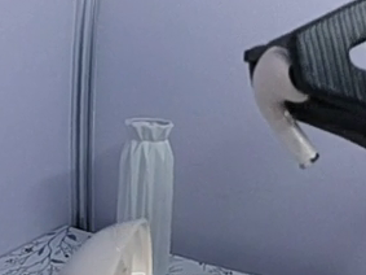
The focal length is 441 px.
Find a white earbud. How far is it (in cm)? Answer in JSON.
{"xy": [283, 98], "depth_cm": 10.7}
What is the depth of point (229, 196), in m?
0.75
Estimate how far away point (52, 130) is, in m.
0.76
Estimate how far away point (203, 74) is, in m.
0.72
